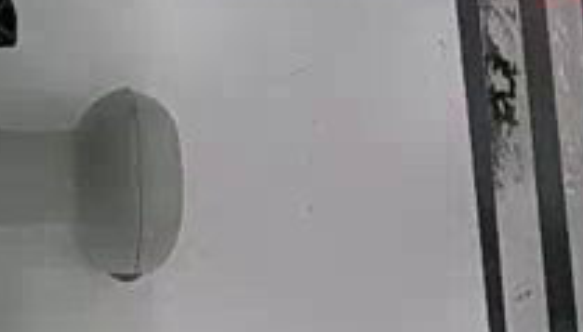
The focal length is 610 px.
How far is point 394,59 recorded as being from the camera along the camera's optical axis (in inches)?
18.24

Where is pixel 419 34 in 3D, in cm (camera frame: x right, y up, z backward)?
(10.0, 10.3, -49.5)

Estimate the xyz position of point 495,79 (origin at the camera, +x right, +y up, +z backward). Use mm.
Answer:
(801, 340, -2504)

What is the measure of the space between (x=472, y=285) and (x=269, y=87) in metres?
0.258

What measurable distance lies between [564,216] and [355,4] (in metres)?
2.713

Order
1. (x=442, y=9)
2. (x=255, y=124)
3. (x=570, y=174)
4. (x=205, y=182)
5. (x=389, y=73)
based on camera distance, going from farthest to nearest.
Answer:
1. (x=570, y=174)
2. (x=442, y=9)
3. (x=389, y=73)
4. (x=255, y=124)
5. (x=205, y=182)

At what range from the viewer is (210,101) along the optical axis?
0.317 meters

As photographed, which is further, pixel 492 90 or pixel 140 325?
pixel 492 90

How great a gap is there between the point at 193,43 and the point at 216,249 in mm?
107

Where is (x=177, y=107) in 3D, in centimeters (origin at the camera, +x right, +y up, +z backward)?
(-5.7, 2.9, -30.0)

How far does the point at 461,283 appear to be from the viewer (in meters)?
0.486

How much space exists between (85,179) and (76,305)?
52 mm

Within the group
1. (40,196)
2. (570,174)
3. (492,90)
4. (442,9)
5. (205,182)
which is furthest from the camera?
(570,174)

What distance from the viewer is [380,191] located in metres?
0.422

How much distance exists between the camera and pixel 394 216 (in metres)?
0.429

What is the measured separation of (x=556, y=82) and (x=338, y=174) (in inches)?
115.01

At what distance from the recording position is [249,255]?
1.050ft

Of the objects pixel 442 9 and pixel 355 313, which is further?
pixel 442 9

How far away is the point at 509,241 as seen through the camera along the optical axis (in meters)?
2.375

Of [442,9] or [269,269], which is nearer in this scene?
[269,269]

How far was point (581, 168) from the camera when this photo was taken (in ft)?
10.200

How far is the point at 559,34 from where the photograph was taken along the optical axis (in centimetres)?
315.3

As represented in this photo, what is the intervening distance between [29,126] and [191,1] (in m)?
0.118
